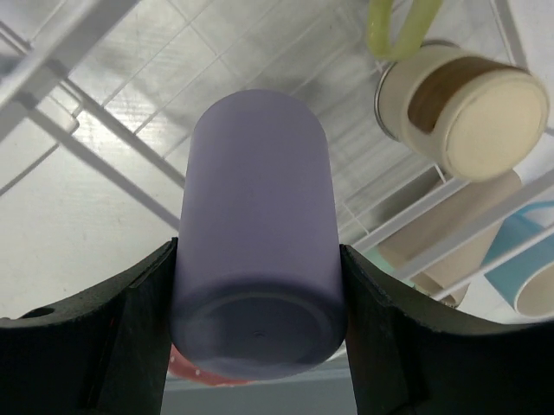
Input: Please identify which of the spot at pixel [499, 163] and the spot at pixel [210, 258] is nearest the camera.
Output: The spot at pixel [210, 258].
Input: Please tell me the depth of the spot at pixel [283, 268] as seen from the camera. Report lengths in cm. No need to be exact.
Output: 10 cm.
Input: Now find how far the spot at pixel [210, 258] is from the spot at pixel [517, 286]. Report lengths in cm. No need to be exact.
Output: 34 cm.
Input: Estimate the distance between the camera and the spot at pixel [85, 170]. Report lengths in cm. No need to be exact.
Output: 30 cm.
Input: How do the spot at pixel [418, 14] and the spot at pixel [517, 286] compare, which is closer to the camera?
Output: The spot at pixel [418, 14].
